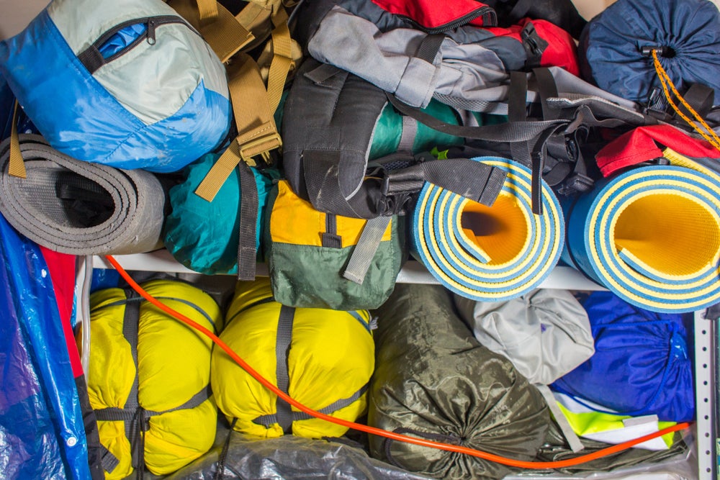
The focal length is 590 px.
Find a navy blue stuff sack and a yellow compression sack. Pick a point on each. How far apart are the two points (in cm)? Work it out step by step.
Navy blue stuff sack: pixel (635, 362), depth ≈ 94.3 cm
Yellow compression sack: pixel (292, 364), depth ≈ 84.5 cm
Offset across the image ≈ 54.1 cm
Depth offset = 94.3 - 84.5 = 9.8 cm
Total distance = sqrt(offset across the image^2 + depth offset^2) = sqrt(54.1^2 + 9.8^2) = 55.0 cm
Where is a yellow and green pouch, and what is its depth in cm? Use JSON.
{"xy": [330, 255], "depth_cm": 72.3}
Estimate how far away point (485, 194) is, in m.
0.691
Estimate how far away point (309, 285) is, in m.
0.736
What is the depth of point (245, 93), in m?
0.715
